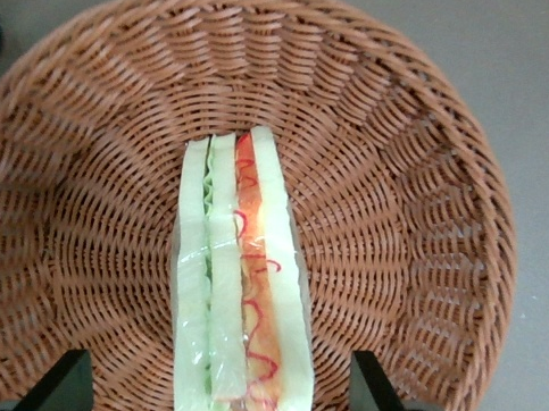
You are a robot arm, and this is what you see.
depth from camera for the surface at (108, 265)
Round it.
26 centimetres
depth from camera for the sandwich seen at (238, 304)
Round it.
17 centimetres
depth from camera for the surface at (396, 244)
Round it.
26 centimetres
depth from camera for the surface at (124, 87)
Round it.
24 centimetres
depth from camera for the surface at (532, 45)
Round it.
28 centimetres
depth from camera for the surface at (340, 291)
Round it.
26 centimetres
